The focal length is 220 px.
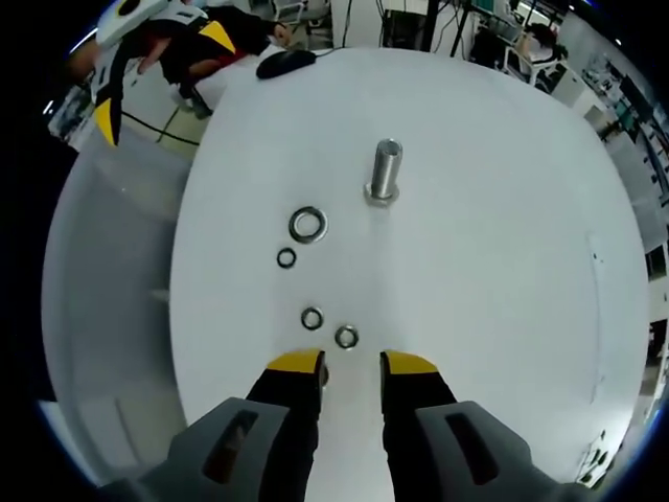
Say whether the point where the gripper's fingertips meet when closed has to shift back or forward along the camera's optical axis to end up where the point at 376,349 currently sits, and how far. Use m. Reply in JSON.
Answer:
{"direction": "forward", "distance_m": 0.038}

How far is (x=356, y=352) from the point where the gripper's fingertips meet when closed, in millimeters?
42

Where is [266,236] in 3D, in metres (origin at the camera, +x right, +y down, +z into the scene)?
(-0.069, -0.017, 0.194)

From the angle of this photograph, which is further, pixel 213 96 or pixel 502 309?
pixel 213 96

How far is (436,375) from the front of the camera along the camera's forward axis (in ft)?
0.250

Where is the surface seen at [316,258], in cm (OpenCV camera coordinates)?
(-2.2, 0.2, 18.6)

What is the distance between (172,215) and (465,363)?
353mm

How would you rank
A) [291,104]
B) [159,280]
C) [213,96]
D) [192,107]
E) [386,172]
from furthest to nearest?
1. [192,107]
2. [213,96]
3. [291,104]
4. [159,280]
5. [386,172]

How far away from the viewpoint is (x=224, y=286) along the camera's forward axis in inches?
7.19

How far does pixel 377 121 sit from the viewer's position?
22.9 centimetres

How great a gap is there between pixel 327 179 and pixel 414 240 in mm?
100

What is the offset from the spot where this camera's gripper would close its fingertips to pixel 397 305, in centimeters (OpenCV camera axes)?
(4.1, -2.1, 4.7)

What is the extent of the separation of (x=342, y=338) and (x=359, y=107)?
266 millimetres

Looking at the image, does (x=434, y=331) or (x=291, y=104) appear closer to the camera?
(x=434, y=331)

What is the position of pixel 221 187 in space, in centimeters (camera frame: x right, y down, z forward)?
(-13.4, -7.6, 21.3)

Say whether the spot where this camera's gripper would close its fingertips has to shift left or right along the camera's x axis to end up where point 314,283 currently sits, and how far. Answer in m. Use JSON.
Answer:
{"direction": "left", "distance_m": 0.027}

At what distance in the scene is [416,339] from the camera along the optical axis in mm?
164

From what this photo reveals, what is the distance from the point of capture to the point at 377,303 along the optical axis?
0.570 feet

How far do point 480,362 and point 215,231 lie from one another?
0.282 m

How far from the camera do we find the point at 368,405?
0.151 meters

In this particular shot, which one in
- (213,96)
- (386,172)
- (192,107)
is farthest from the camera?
(192,107)

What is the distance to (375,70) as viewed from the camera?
0.883 ft

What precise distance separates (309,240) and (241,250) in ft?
0.215

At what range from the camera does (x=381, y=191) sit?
0.180 metres

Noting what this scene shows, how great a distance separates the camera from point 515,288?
0.170 meters

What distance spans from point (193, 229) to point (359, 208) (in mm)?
176

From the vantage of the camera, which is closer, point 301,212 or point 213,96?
point 301,212
